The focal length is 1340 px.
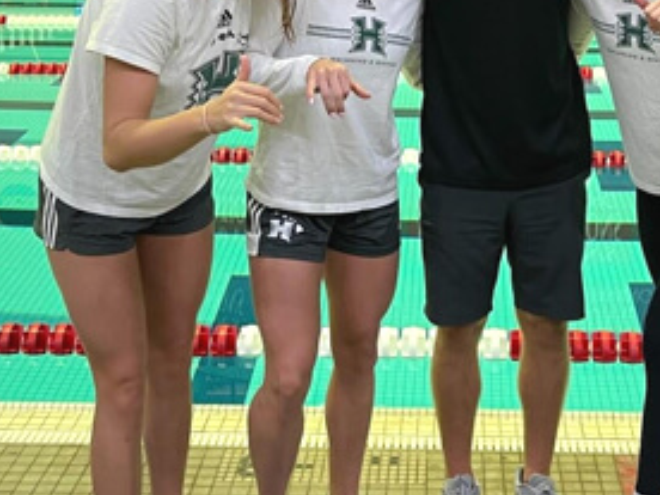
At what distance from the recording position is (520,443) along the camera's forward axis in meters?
3.24

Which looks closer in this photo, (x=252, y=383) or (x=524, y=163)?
(x=524, y=163)

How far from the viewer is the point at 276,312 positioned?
253 centimetres

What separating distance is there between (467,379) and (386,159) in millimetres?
511

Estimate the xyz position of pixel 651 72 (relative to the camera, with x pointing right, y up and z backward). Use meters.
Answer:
(0.61, 0.33, -2.50)

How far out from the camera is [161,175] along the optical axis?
234cm

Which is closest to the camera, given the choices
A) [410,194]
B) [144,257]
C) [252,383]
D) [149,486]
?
[144,257]

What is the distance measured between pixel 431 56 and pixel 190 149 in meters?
0.58

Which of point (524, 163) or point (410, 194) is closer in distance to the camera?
point (524, 163)

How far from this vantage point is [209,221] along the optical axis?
2519mm

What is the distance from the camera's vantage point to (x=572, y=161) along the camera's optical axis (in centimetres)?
264

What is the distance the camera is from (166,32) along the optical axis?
2208 millimetres

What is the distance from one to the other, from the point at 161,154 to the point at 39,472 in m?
1.20

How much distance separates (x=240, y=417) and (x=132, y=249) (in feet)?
3.90

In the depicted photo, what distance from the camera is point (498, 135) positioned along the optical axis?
8.41 feet

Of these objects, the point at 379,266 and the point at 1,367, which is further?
the point at 1,367

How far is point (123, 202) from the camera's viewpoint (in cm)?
233

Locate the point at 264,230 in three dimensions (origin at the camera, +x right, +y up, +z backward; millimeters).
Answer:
(-120, 32, -2518)

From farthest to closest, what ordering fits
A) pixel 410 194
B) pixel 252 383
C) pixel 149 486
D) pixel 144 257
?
pixel 410 194 > pixel 252 383 > pixel 149 486 > pixel 144 257

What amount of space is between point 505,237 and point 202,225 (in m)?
0.62

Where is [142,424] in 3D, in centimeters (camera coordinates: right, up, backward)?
(-34, -33, -255)

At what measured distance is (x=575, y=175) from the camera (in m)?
2.65

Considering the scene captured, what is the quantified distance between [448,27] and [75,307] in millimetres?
859
